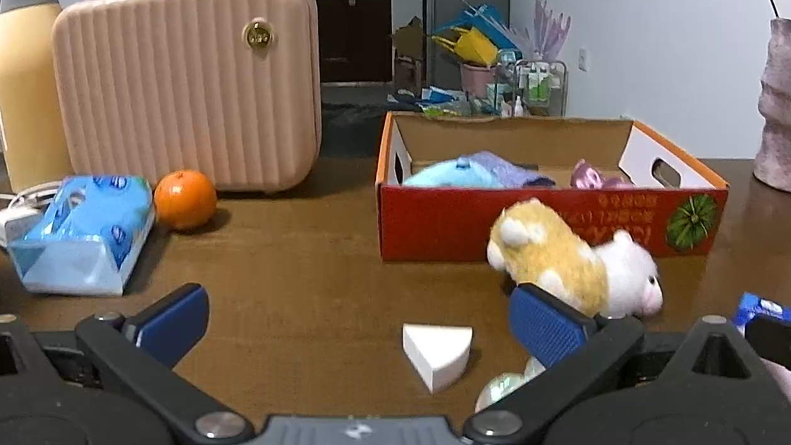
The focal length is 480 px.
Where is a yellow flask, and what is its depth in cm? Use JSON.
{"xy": [24, 77], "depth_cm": 46.7}
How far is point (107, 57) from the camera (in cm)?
44.4
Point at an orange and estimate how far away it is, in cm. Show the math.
Position in the image: (184, 200)
Edges: (180, 170), (190, 231)
Size in pixels = √((190 − 180)² + (231 − 170)²) = 62 px
True size ≈ 6.0 cm
Distance from the camera = focal length × true size / size in pixels = 480 × 6.0 / 62 = 46.5 cm
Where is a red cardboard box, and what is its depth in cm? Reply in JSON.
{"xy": [458, 223], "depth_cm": 36.6}
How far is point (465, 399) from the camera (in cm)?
24.6
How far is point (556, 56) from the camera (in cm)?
204.4
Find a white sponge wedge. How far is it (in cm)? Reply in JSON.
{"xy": [436, 353], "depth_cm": 25.7}
